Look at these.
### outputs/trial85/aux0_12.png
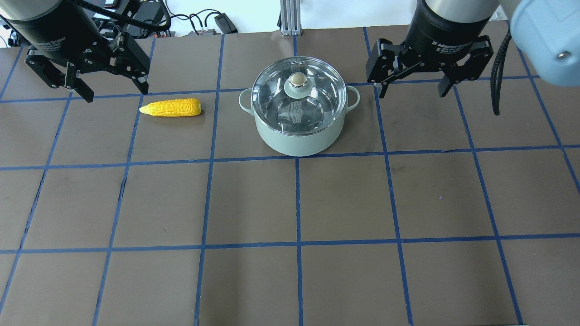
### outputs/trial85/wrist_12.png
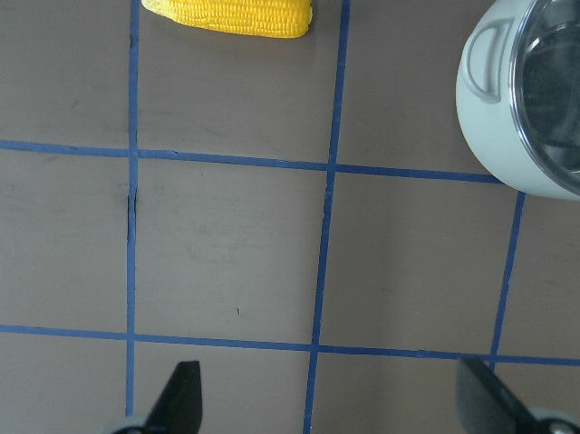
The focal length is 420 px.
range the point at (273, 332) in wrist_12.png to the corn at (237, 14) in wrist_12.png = 38.2 cm.
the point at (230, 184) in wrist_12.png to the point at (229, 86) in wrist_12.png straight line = 11.7 cm.
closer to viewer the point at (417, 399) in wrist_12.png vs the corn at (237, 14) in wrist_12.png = The corn at (237, 14) in wrist_12.png.
